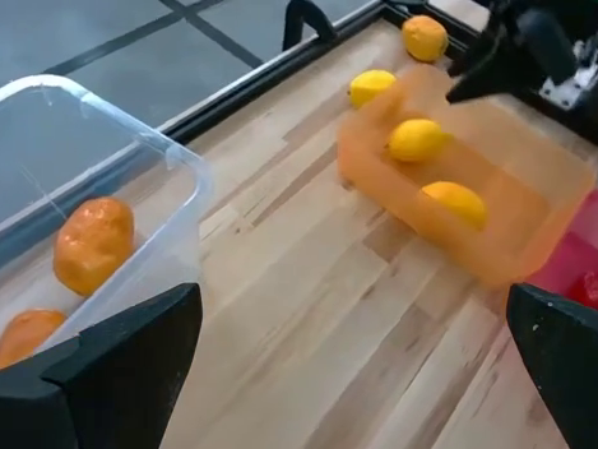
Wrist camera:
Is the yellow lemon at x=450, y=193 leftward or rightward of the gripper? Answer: right
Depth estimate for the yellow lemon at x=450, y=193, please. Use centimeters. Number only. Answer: 44.5
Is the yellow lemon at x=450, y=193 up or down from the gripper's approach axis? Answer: down
